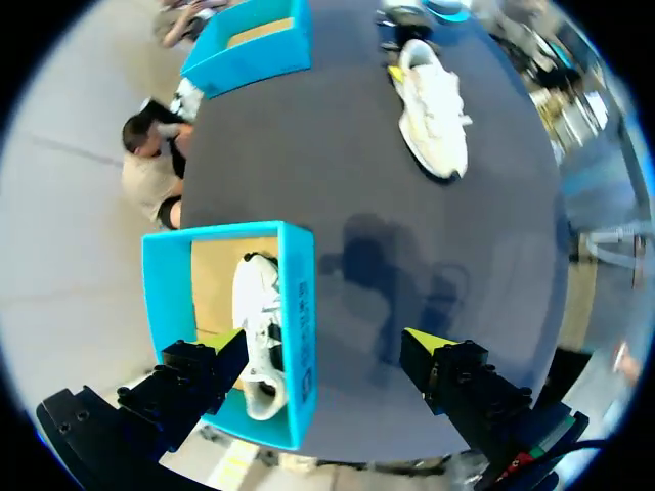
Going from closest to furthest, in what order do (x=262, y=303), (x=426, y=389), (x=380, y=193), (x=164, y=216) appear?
1. (x=426, y=389)
2. (x=262, y=303)
3. (x=380, y=193)
4. (x=164, y=216)

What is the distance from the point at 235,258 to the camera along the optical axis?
1.324 ft

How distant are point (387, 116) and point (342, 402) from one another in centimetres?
59.3

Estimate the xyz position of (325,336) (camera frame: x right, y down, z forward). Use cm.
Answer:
(0.0, 15.8, 37.8)

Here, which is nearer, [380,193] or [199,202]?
[380,193]

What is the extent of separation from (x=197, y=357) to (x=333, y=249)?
320 millimetres

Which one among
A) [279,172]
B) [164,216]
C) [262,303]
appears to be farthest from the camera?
[164,216]

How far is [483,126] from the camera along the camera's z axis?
0.320 m

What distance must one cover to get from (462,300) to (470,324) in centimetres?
5.8

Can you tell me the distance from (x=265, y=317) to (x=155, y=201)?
0.980 m

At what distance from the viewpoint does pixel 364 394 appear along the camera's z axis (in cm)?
36.4

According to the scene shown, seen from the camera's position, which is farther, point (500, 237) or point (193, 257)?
point (193, 257)

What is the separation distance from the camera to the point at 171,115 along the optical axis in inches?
38.35

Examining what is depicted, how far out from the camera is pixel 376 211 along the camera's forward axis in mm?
364

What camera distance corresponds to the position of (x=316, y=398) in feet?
1.246

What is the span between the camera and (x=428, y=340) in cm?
8.1

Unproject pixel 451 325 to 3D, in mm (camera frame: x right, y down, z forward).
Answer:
(236, 141, 339)

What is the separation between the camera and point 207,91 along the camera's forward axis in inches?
15.71

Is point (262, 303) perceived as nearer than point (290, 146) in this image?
Yes

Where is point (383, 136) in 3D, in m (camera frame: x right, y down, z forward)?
(0.109, -0.216, 0.361)

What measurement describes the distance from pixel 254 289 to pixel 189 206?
0.295 m

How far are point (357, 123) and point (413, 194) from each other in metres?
0.178

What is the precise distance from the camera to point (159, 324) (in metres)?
0.317
